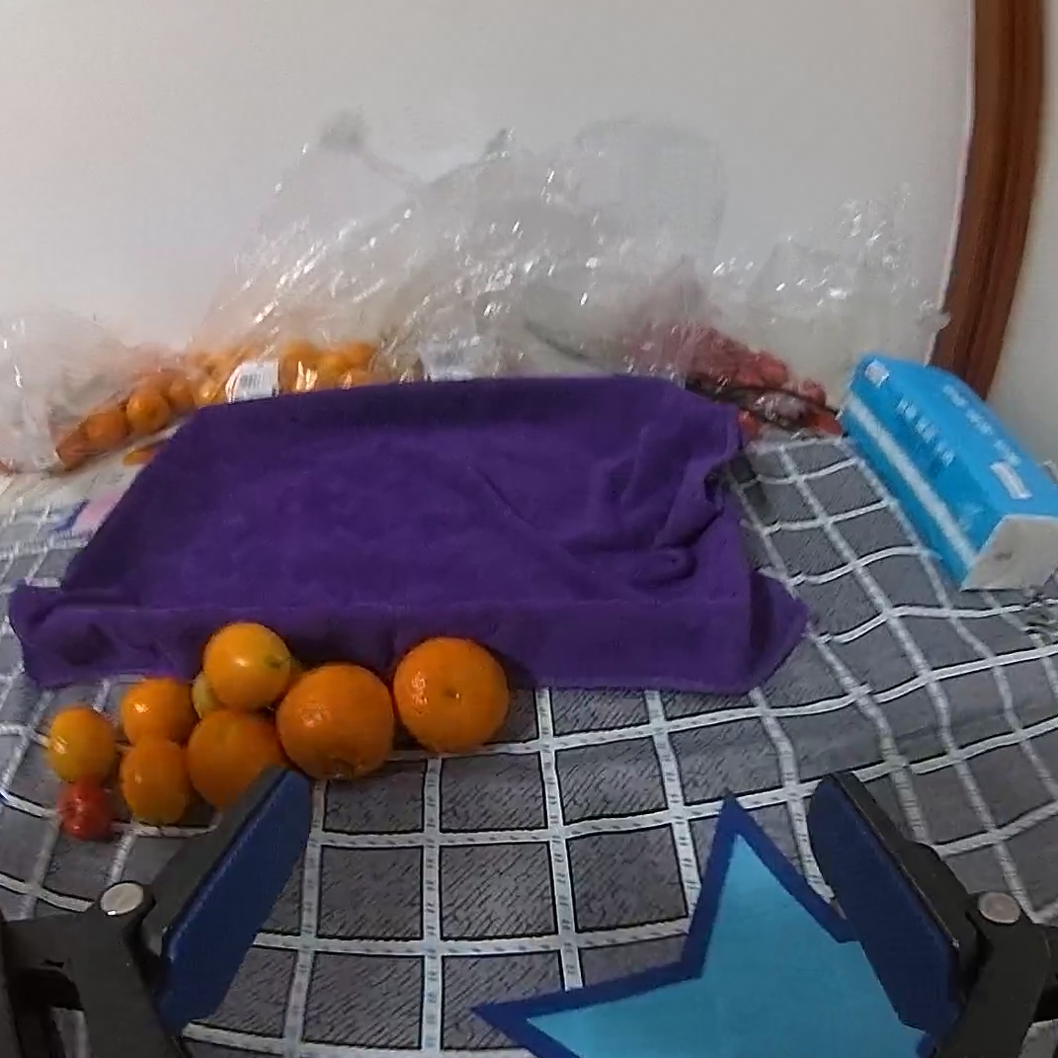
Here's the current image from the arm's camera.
Width of the biggest orange at pixel (x=450, y=691) please. No need to be exact.
42 mm
How far into the scene is the blue star at pixel (x=745, y=1017), counting from the camera? No need to be exact.
145 mm
distance the biggest orange at pixel (x=450, y=691) and the blue tissue pack at pixel (x=957, y=469)
No need to be exact.
268 mm
If you measured straight from the purple towel at pixel (x=429, y=524) to the blue star at pixel (x=745, y=1017) with a ruler, what would you get? No need to be exact.
263 mm
If I'm looking through this camera, how far away is the blue tissue pack at pixel (x=957, y=469)? No need to be exact.
261 mm
